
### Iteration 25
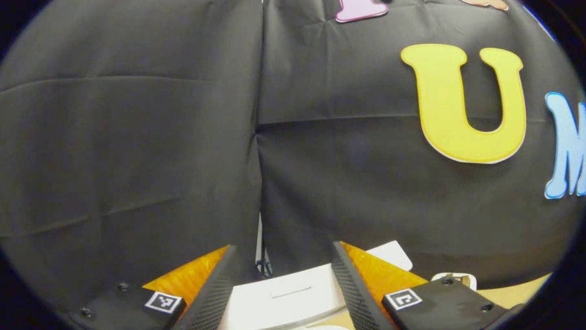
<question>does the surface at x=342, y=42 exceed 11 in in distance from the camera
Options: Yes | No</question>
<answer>Yes</answer>
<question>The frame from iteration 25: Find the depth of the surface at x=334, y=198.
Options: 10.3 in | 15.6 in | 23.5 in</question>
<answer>23.5 in</answer>

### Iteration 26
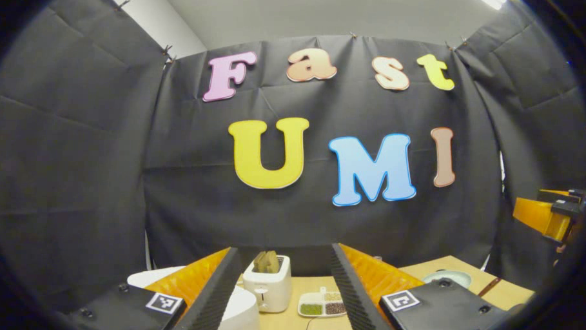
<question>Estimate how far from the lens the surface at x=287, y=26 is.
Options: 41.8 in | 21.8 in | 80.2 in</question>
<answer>80.2 in</answer>
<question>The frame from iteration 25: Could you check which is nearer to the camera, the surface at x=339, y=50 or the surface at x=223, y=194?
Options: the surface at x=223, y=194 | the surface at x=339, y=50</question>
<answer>the surface at x=339, y=50</answer>
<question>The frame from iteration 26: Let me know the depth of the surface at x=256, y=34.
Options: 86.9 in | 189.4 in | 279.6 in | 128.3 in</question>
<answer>86.9 in</answer>
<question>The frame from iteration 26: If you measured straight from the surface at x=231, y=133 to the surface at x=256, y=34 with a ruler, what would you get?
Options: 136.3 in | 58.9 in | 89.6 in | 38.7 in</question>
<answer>89.6 in</answer>
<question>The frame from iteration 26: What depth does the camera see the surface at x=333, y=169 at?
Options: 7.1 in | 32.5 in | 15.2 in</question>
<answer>32.5 in</answer>
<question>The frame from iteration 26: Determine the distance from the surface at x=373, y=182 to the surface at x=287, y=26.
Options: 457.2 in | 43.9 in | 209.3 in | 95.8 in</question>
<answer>95.8 in</answer>
